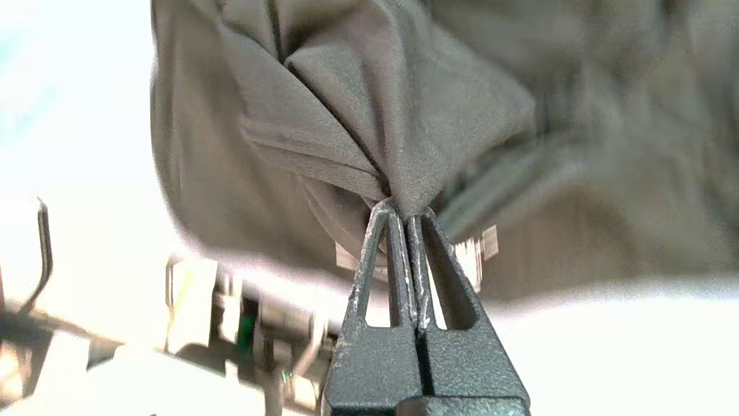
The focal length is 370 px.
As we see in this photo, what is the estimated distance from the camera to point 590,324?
263 millimetres

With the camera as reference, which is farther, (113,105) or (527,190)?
(113,105)

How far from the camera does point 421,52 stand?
0.20m

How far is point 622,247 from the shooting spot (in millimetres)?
241

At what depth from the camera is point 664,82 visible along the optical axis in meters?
0.22

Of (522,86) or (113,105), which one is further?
(113,105)

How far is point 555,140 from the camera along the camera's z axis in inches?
9.09

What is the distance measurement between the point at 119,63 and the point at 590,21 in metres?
0.35

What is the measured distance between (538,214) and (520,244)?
2.4 centimetres

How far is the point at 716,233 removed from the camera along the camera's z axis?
22.8 cm

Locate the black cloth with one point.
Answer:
(346, 116)

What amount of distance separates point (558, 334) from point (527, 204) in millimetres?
106

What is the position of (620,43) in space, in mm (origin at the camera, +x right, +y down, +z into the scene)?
(140, -93, 207)

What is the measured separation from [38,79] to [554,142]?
43.3 cm

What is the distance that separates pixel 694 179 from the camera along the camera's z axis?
22.5 centimetres

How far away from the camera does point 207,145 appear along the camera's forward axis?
263mm

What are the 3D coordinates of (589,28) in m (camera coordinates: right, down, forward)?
(0.124, -0.103, 0.210)

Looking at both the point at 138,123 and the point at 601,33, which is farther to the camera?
the point at 138,123
